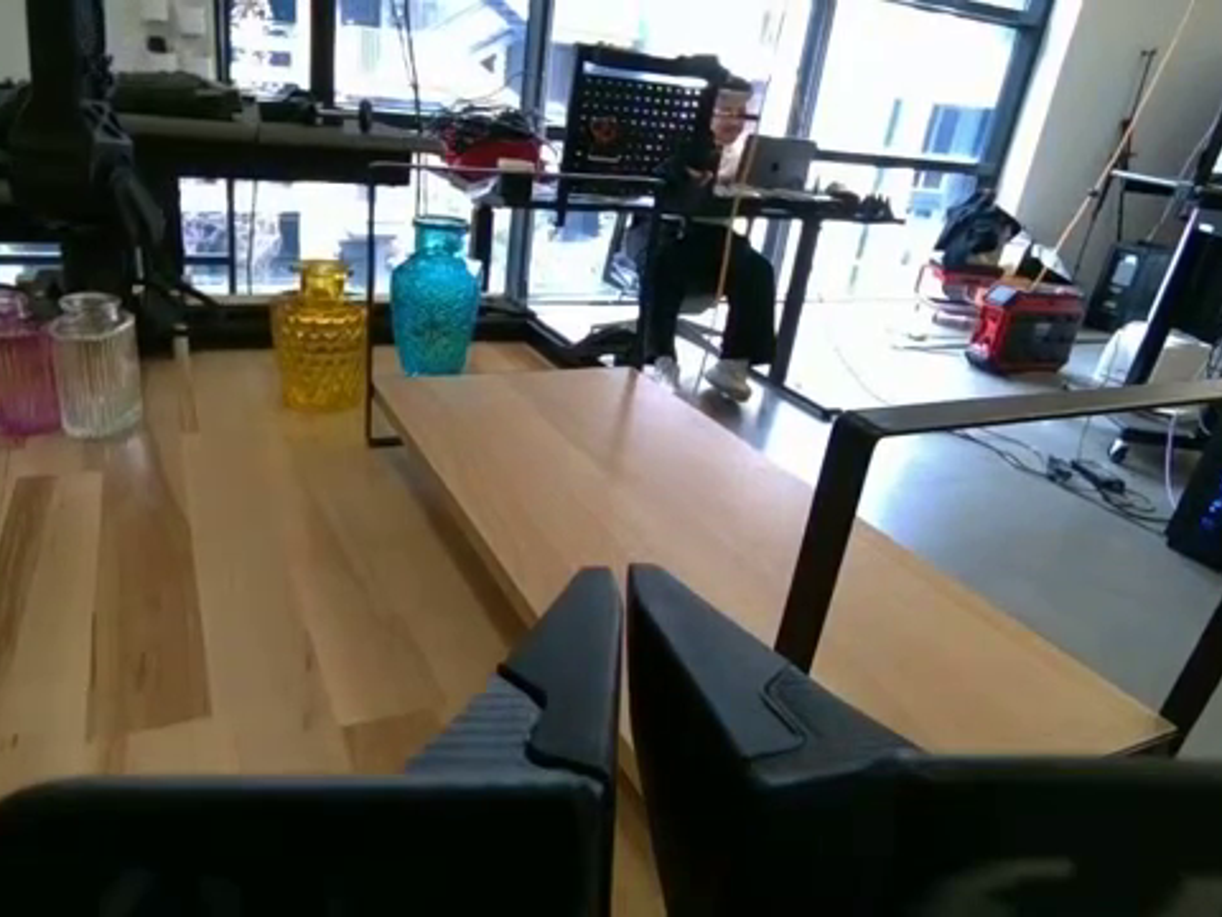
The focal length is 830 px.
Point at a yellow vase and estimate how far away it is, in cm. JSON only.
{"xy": [319, 322], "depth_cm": 58.9}
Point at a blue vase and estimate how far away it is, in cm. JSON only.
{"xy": [434, 281], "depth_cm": 63.5}
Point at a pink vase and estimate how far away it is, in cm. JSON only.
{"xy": [3, 345], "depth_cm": 49.7}
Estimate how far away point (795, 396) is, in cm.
339.1
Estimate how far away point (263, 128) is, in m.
1.059
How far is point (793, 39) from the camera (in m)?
3.922
